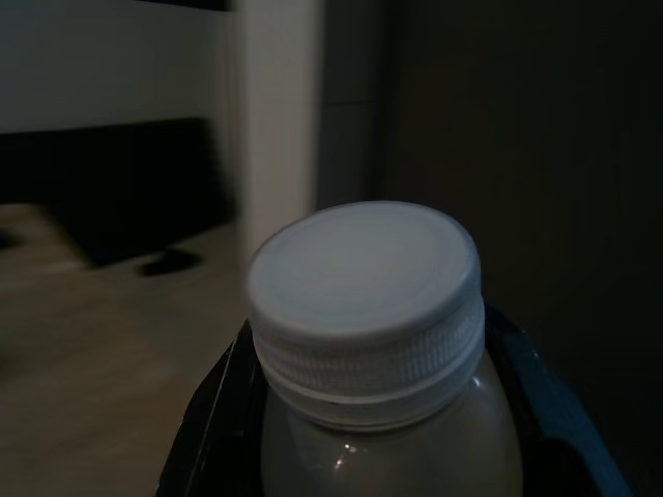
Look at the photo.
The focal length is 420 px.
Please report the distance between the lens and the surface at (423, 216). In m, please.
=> Roughly 0.078 meters.
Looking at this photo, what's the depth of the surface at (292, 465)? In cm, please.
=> Roughly 6.8 centimeters.
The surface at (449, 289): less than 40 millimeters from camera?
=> Nope.
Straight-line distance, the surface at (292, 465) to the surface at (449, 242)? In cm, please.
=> Roughly 4.5 centimeters.
